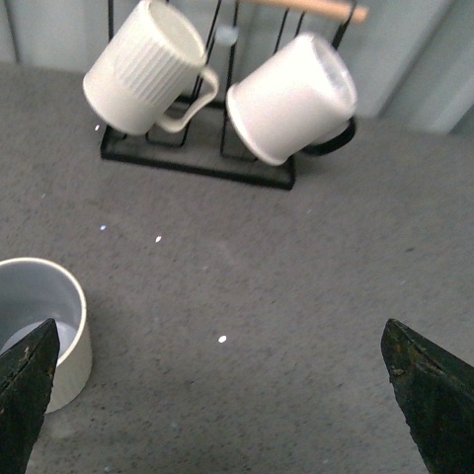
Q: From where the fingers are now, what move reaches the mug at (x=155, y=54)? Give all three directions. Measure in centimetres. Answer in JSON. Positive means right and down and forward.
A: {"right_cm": -3.1, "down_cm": -4.1, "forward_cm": 28.6}
